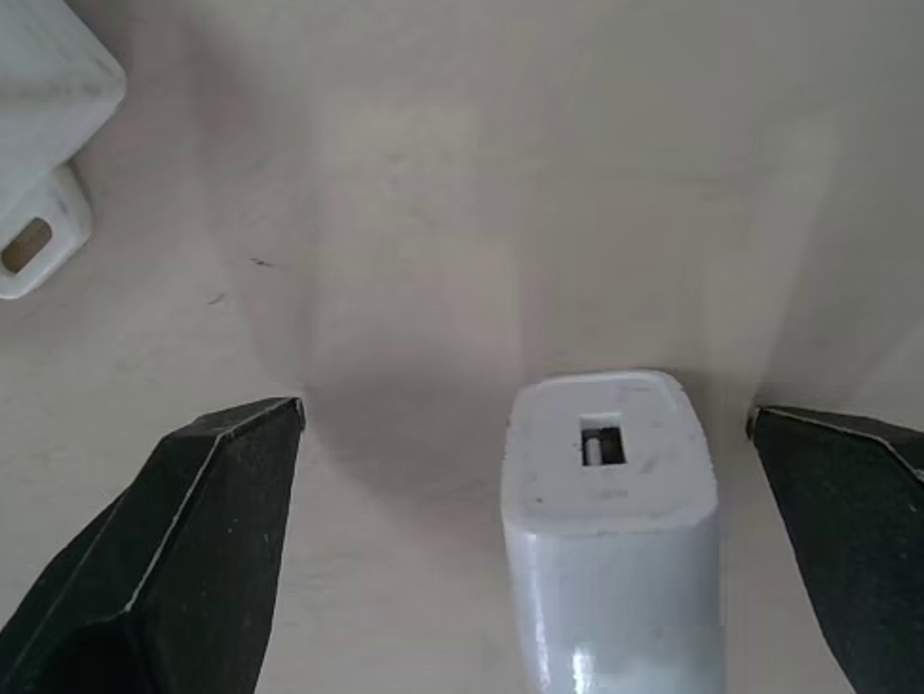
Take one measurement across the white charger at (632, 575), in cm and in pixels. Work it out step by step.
Real span ≈ 2.3 cm
Endpoints: (512, 582), (719, 571)
Span in pixels = √((719 - 512)² + (582 - 571)²) = 207 px
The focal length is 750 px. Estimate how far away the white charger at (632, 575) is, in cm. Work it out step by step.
Distance from the camera = focal length × real span / span in pixels = 750 × 2.3 / 207 = 8.3 cm
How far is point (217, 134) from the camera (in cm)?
9.2
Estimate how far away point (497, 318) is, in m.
0.102
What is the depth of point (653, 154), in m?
0.091
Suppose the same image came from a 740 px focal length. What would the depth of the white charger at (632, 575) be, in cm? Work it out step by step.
Distance from the camera = focal length × real span / span in pixels = 740 × 2.3 / 207 = 8.2 cm
